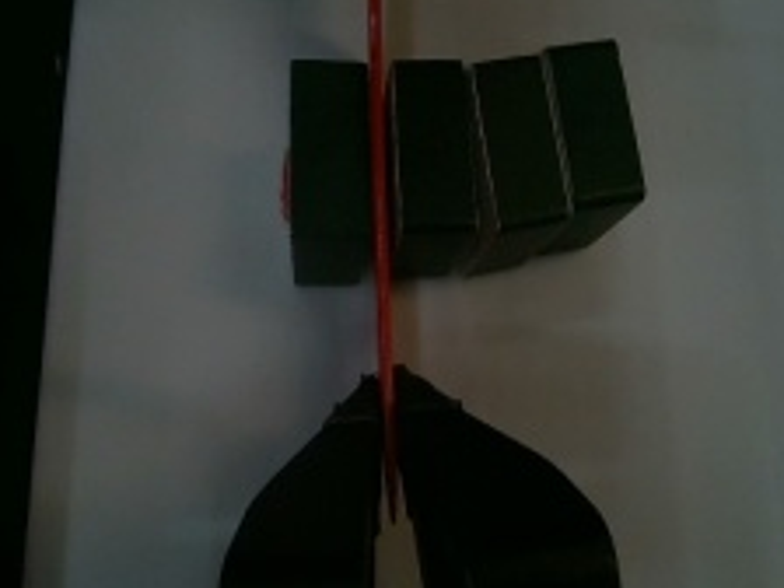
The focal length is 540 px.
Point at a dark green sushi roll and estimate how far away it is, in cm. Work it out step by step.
Position in the image: (509, 162)
Edge pixels: (477, 163), (561, 166)
Span in the image = √((561 - 477)² + (166 - 163)²) = 84 px
Real span ≈ 2.1 cm
Depth = focal length × real span / span in the image = 540 × 2.1 / 84 = 13.5 cm
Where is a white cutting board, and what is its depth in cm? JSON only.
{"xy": [176, 390], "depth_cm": 14.5}
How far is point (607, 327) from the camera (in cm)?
15.8
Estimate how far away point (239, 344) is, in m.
0.149
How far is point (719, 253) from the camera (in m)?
0.165
